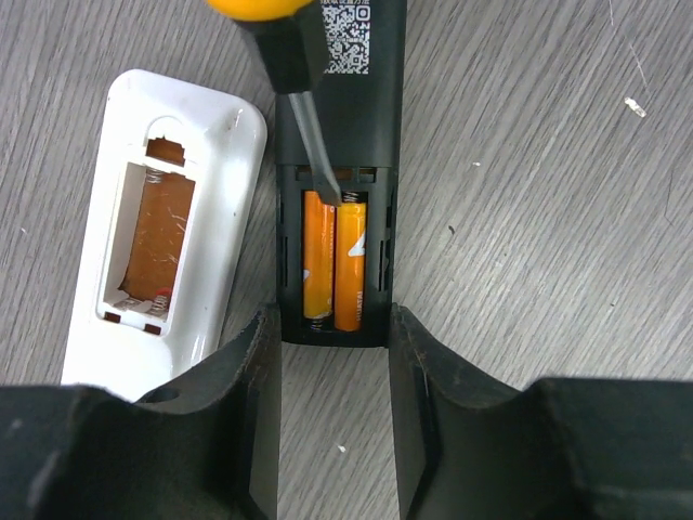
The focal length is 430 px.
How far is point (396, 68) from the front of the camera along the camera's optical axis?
0.421ft

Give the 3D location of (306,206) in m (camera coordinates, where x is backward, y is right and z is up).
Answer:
(-0.136, -0.013, 0.018)

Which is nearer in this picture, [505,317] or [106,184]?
[106,184]

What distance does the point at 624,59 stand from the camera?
0.137 m

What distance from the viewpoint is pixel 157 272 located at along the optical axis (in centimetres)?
14.4

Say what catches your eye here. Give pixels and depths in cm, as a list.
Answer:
- black remote (337, 98): 12.8 cm
- white remote (161, 226): 14.0 cm

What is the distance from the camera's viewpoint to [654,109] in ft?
0.457

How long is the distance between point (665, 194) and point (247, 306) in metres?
0.151

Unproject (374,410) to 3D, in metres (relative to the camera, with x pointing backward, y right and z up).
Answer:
(-0.160, 0.010, -0.056)

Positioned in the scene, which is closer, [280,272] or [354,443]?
[280,272]

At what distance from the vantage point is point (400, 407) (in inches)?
4.34

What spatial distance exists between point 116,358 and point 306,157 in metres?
0.088

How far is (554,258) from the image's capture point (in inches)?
5.86

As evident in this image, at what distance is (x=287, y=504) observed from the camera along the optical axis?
168 millimetres

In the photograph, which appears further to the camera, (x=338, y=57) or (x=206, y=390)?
(x=338, y=57)

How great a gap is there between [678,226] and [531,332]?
0.062 meters

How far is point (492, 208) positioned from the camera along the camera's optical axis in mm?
146

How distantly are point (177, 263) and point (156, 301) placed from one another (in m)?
0.014
